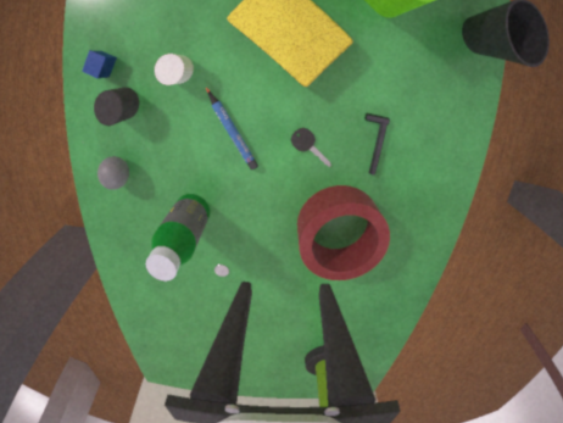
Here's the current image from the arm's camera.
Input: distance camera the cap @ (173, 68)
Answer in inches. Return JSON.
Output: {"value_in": 9.2}
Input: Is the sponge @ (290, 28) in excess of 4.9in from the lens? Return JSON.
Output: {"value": true}
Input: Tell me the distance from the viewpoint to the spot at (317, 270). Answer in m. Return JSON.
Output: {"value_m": 0.323}
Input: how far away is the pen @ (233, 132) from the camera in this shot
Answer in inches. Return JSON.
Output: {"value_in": 11.3}
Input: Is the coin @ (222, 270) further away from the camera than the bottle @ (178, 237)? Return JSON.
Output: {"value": true}
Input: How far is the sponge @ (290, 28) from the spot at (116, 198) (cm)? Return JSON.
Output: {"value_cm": 29.2}
